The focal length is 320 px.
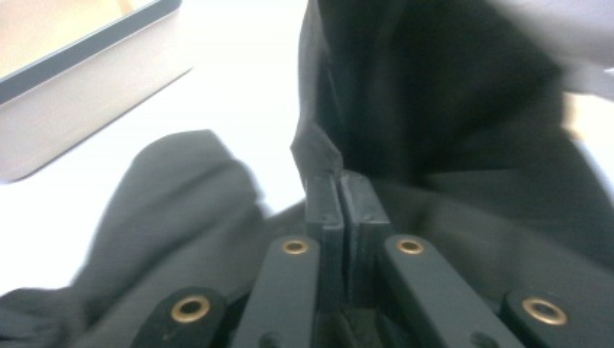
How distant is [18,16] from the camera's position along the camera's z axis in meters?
0.368

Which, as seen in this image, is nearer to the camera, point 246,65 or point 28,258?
point 28,258

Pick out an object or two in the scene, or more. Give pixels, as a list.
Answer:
- dark cloth (319, 155)

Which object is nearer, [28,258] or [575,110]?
[28,258]

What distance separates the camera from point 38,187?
11.60 inches

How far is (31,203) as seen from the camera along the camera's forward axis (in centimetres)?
28.4

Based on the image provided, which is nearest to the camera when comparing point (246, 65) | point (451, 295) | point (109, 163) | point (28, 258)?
point (451, 295)

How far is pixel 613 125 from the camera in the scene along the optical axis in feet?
1.082

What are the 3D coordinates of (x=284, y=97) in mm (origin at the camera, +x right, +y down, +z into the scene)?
(-25, -85, 351)

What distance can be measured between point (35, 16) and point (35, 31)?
1.7 centimetres

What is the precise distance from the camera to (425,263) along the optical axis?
0.213ft

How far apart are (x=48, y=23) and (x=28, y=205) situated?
9.92 inches

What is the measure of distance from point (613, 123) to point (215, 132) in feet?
1.372

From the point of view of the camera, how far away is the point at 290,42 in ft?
1.357

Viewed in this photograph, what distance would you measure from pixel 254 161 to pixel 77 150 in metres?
0.185

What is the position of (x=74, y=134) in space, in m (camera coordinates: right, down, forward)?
(-0.234, -0.040, 0.315)

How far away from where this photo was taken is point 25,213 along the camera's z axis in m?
0.279

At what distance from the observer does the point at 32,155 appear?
0.970ft
